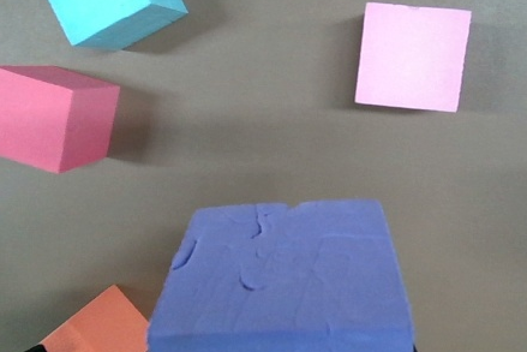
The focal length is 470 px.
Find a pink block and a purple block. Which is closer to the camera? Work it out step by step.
Pink block: at (49, 115), depth ≈ 30.4 cm
Purple block: at (281, 328), depth ≈ 10.2 cm
Comparison: 10.2 < 30.4
Closer to the camera: purple block
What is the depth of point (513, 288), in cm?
36.0
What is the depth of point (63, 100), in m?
0.30
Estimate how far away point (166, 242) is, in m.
0.38
